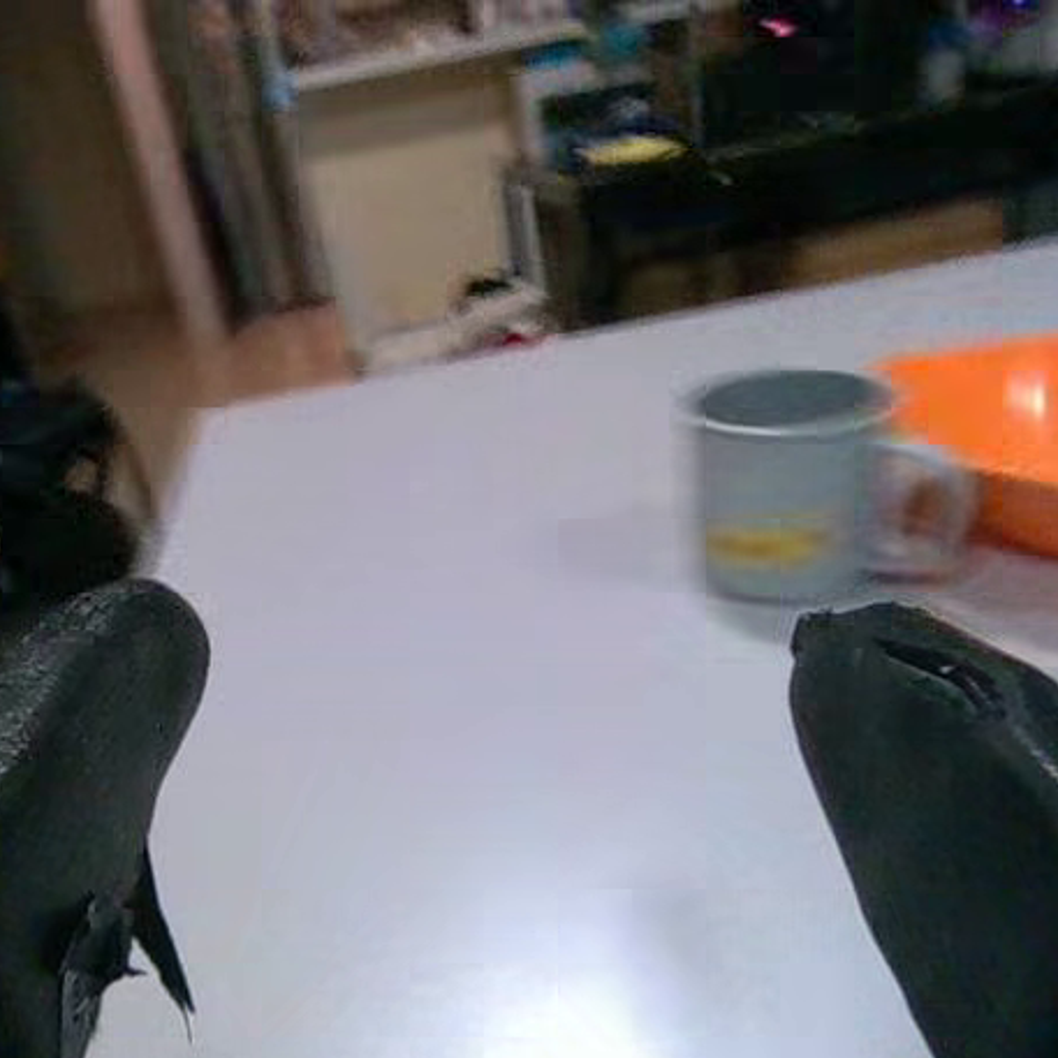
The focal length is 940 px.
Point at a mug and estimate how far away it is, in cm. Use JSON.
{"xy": [809, 491], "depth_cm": 34.8}
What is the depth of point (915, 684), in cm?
7.9
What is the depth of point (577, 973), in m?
0.25
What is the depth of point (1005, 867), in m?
0.07
